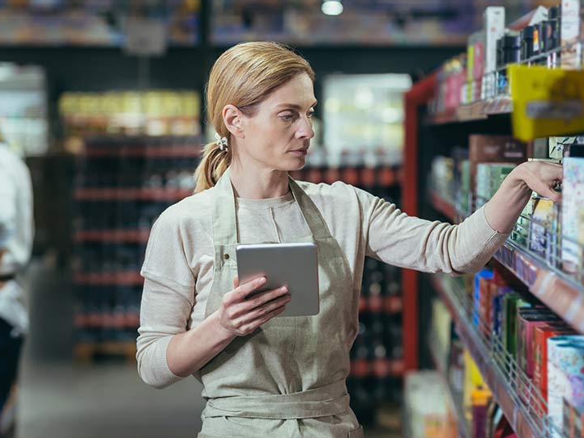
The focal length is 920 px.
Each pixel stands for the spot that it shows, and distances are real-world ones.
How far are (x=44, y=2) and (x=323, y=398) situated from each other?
11.5m

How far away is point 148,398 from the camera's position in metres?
6.75

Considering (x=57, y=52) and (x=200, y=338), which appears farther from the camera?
(x=57, y=52)

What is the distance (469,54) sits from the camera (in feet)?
10.7

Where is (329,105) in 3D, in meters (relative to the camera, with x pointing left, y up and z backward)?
(-0.53, 1.60, -12.90)

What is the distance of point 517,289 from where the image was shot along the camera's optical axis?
2.86 m

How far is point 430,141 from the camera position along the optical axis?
5.49 m

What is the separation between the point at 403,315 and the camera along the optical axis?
612 cm

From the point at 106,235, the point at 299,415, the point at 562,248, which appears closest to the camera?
the point at 562,248

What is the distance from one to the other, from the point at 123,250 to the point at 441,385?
4004 mm

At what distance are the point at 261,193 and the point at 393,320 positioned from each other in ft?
14.4

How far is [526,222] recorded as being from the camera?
2194mm

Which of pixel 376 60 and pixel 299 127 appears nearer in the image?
pixel 299 127

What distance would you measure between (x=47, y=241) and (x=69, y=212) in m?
0.79

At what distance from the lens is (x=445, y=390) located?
13.6ft

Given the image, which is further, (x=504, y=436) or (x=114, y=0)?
(x=114, y=0)

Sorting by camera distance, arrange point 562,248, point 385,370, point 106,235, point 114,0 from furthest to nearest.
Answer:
1. point 114,0
2. point 106,235
3. point 385,370
4. point 562,248

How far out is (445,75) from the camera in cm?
396

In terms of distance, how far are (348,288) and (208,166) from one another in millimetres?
535

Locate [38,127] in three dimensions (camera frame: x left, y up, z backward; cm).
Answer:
(400, 145, -1433)

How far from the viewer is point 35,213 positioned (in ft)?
47.0

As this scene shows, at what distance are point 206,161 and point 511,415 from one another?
1.03 m

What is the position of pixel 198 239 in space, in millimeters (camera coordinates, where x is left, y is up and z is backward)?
(228, -51, -2219)
